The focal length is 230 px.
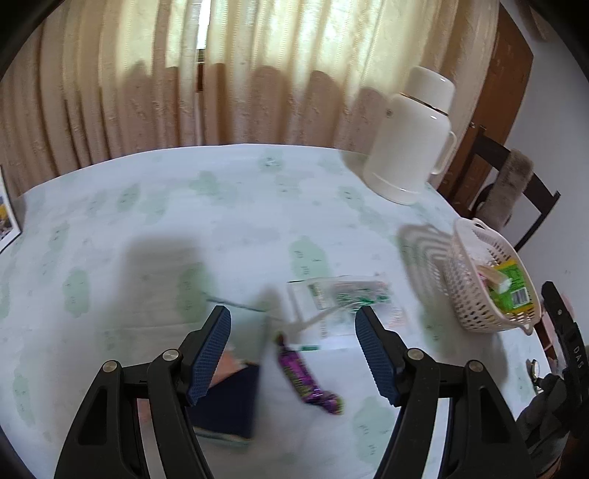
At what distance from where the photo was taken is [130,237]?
0.221m

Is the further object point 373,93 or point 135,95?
point 373,93

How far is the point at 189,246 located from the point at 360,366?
21.1 cm

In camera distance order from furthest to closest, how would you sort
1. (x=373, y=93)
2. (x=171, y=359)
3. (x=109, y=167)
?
(x=373, y=93) > (x=109, y=167) > (x=171, y=359)

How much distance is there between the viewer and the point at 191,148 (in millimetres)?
320

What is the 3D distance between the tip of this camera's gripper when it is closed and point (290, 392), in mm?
79

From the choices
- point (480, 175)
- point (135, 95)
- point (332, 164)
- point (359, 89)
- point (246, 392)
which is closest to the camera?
point (246, 392)

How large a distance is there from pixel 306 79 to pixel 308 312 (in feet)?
2.489

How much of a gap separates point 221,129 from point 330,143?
17.52 inches

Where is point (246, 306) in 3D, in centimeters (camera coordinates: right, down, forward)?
(-4.2, 5.0, 19.8)

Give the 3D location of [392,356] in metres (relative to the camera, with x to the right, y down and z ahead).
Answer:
(0.037, 0.040, 0.072)

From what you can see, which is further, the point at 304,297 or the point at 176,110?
the point at 176,110

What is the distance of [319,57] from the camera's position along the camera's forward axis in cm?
60.0

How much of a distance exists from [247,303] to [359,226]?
185 mm

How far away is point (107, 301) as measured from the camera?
165 millimetres

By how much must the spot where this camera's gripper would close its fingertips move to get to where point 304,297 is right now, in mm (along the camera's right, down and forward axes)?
(10, 9, 76)

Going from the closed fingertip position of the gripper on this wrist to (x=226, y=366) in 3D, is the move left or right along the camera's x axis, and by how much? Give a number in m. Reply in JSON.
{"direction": "left", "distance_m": 0.048}

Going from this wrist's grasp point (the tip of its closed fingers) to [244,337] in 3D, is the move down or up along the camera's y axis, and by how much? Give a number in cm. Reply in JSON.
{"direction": "down", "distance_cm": 3.3}

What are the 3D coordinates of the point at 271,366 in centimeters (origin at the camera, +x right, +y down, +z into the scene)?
(-1.8, 9.3, 16.4)

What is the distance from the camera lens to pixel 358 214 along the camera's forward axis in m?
0.318

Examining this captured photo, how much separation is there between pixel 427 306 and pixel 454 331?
0.164 feet

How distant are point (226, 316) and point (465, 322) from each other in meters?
0.256

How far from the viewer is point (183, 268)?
8.28 inches

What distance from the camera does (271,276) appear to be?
22.3 centimetres

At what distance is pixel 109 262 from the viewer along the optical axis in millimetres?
192

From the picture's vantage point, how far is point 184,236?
23.7cm

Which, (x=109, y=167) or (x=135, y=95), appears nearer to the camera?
(x=109, y=167)
